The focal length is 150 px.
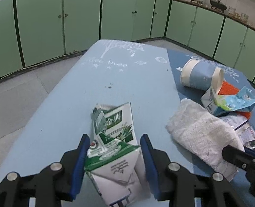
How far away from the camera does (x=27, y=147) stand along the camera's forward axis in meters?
0.156

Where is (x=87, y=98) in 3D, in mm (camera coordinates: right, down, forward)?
(-65, -7, 241)

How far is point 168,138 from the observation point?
0.651 ft

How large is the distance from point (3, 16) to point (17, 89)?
2.108ft

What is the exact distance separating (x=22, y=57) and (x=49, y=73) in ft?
1.052

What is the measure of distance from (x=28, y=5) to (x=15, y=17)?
14.2 centimetres

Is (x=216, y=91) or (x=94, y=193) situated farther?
(x=216, y=91)

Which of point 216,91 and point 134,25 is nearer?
point 216,91

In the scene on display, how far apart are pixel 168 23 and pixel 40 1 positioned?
81.17 inches

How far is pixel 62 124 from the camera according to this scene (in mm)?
194

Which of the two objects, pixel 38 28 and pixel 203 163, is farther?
pixel 38 28

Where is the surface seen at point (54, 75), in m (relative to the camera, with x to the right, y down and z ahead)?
(-0.623, -0.238, 1.184)

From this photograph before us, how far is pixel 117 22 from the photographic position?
5.317 feet

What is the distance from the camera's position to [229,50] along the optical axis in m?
1.743

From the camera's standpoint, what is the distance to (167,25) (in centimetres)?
232.8

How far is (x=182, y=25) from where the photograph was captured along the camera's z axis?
2135 millimetres

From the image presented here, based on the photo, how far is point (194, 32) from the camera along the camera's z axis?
2040 mm
